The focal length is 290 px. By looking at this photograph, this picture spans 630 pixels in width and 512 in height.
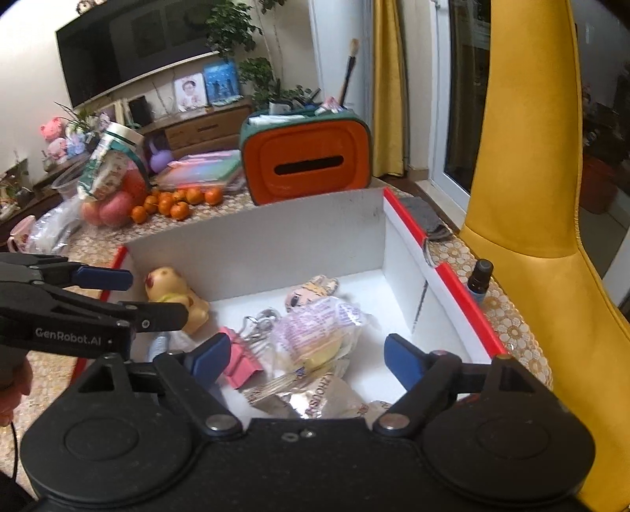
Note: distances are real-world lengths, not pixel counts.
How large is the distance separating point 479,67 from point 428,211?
135.2 cm

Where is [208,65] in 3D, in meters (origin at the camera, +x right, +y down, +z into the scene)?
(-0.635, -1.286, 1.455)

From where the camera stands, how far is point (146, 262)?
0.281 meters

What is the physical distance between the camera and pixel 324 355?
0.717ft

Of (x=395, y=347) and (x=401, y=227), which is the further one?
(x=401, y=227)

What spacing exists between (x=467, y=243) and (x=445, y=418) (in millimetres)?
396

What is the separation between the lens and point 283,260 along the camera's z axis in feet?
1.025

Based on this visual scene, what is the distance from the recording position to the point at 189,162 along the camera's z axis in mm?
579

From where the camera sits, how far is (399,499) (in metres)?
0.035

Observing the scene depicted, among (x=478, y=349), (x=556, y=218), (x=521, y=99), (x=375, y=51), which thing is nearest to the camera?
(x=478, y=349)

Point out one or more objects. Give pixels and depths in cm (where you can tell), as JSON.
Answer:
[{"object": "yellow chair", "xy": [532, 197], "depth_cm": 27.8}, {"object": "small dark bottle", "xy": [480, 278], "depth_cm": 24.9}, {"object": "cartoon-face plush charm", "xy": [311, 294]}, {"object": "pink binder clip", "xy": [242, 368], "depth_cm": 24.3}, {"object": "clear snack bag", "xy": [319, 331]}, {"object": "tan squishy toy", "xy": [177, 295]}]

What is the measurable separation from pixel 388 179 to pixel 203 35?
1.433 meters

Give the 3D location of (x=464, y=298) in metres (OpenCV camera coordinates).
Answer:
(0.098, 0.018, 0.167)

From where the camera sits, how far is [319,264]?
0.324m

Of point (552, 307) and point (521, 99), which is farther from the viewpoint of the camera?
point (552, 307)

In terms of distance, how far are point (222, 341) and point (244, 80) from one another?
183.9 centimetres

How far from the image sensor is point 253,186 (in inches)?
15.98

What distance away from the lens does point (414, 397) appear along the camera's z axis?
66 millimetres
